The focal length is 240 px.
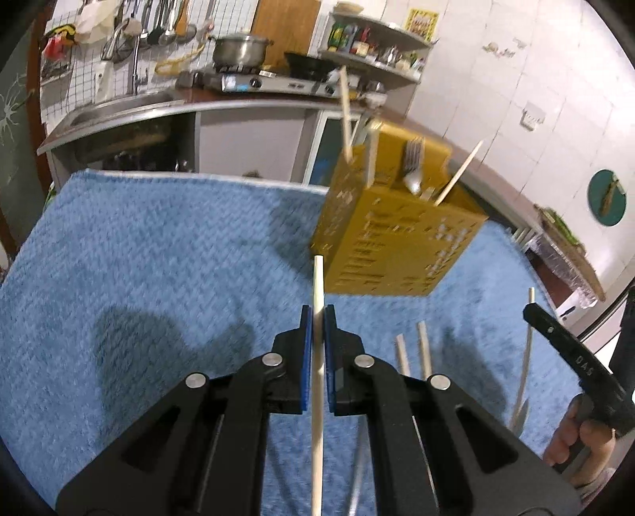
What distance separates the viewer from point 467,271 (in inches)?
13.90

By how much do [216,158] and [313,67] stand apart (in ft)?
2.279

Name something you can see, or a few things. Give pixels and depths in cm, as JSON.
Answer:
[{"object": "blue textured cloth", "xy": [139, 258], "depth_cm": 21.4}, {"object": "pale wooden chopstick", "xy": [318, 286], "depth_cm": 13.0}, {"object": "yellow slotted holder", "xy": [397, 246], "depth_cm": 21.6}]

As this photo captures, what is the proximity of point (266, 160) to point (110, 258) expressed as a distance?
3.377 ft

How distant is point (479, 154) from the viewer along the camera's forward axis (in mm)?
1244

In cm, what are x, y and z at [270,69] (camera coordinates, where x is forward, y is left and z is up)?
(111.6, 27.2, 106.7)

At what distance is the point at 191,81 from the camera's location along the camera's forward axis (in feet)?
2.825

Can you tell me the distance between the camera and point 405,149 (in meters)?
0.223

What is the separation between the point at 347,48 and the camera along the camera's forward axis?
120.9 cm

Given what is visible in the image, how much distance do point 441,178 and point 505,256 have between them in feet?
1.184

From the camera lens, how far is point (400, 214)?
0.189m

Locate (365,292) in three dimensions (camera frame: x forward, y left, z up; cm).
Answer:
(26.2, -5.3, -4.2)

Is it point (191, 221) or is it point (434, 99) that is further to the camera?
point (434, 99)

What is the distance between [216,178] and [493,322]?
18.73 inches

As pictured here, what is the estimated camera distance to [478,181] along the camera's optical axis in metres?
0.879

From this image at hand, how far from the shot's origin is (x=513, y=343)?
0.874 ft

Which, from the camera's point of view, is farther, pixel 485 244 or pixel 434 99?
pixel 434 99

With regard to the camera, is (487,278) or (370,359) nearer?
(370,359)
